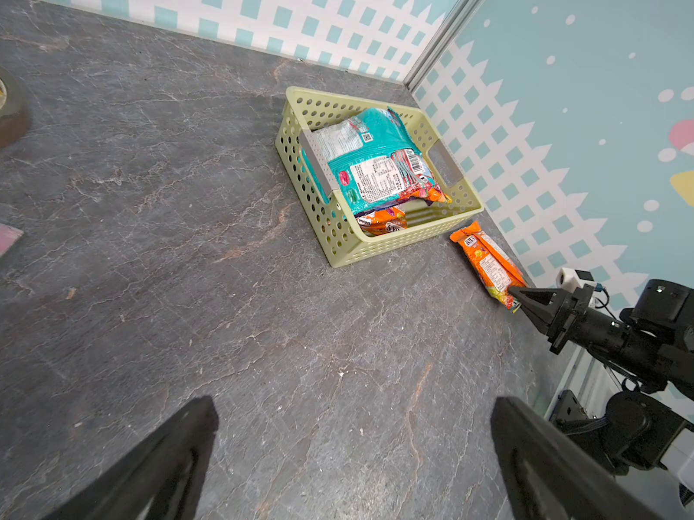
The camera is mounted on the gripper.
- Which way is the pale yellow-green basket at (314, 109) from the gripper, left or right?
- To center on the pale yellow-green basket at (314, 109), the arm must translate left.
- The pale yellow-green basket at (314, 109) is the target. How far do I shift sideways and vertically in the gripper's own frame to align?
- The in-plane displacement from the gripper axis to the pale yellow-green basket at (314, 109) amounts to 1.8 inches left and 2.8 inches up.
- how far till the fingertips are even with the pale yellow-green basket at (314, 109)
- The remaining forward travel before the fingers are even with the pale yellow-green basket at (314, 109) is 14.7 inches.
